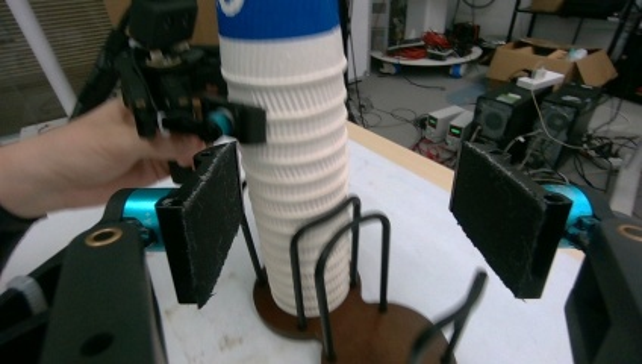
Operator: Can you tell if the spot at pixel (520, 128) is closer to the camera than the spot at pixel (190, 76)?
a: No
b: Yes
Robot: a
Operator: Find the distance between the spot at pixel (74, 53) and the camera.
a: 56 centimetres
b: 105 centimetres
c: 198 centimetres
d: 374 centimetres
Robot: c
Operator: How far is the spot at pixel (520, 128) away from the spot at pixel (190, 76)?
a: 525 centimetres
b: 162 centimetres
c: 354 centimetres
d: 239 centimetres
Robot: b
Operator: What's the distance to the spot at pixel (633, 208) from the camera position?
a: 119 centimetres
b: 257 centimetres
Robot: a
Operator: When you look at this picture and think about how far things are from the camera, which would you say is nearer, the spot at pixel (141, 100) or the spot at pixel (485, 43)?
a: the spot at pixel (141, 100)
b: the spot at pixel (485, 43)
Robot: a
